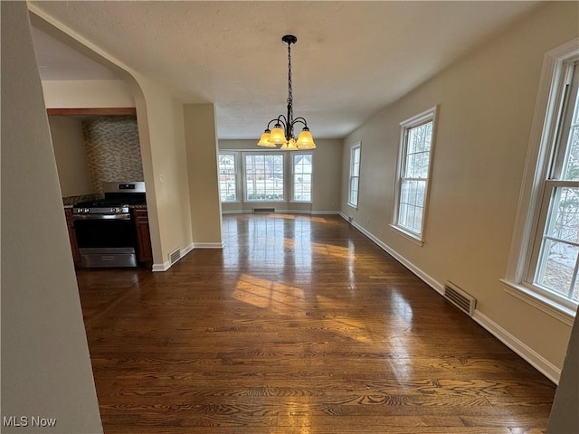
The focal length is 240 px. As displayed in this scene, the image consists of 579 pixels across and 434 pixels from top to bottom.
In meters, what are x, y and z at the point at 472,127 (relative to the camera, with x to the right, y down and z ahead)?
(1.71, -0.84, 2.20)

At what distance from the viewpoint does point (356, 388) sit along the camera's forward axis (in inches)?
59.8

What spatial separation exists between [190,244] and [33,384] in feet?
12.5

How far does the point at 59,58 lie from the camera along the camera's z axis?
7.88 feet

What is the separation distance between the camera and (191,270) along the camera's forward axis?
10.9ft

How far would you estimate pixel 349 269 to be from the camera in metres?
3.36

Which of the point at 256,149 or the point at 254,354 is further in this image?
the point at 256,149

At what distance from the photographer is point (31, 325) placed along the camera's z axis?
566 millimetres

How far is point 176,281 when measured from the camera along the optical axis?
2.99 m

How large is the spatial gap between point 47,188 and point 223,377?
1528 millimetres

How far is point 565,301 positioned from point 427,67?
7.75ft

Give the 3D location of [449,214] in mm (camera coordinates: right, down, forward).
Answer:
(1729, -24, 2553)

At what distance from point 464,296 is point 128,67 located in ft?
13.7

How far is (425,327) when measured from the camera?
2092mm

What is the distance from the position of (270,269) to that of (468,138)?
8.96ft

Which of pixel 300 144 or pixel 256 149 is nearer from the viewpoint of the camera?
pixel 300 144

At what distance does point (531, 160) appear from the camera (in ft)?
5.49

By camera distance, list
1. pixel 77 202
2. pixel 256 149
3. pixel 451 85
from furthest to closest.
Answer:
pixel 256 149 → pixel 77 202 → pixel 451 85

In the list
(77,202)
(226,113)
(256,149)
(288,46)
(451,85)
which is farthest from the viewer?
(256,149)

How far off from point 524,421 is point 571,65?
85.9 inches

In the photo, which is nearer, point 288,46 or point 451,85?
point 288,46

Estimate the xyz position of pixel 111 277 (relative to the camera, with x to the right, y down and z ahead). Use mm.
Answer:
(-2374, 803, 3148)

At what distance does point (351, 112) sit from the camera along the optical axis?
4.38m
